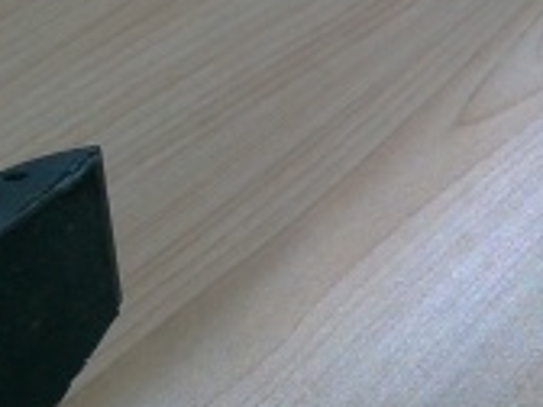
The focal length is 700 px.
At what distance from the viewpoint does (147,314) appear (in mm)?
153

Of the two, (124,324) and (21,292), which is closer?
(21,292)

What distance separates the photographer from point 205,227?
0.539ft

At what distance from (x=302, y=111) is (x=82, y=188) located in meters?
0.099

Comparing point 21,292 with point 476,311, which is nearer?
point 21,292

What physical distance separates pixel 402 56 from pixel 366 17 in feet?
0.075

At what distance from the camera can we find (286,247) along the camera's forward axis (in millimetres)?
155

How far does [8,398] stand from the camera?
0.079 metres

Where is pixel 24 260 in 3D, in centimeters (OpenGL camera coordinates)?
(-2.6, -0.6, -8.0)

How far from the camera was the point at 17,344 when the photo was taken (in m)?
0.080

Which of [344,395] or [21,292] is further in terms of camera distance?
[344,395]

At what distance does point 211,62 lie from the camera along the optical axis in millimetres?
204

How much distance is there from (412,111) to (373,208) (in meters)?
0.032

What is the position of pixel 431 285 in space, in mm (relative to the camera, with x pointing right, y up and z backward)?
(32, -16, -139)

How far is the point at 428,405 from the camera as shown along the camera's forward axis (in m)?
0.124

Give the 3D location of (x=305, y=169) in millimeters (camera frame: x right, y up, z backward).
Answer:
(9, 8, -168)

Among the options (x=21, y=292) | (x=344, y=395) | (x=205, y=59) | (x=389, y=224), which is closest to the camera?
(x=21, y=292)

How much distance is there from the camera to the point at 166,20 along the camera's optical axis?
22.4 centimetres

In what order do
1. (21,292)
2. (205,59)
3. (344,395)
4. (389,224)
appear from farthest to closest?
(205,59), (389,224), (344,395), (21,292)

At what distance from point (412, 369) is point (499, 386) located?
0.016 meters

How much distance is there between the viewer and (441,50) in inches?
7.27

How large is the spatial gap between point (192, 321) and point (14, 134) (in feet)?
0.289

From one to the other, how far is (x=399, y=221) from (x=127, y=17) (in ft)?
0.413
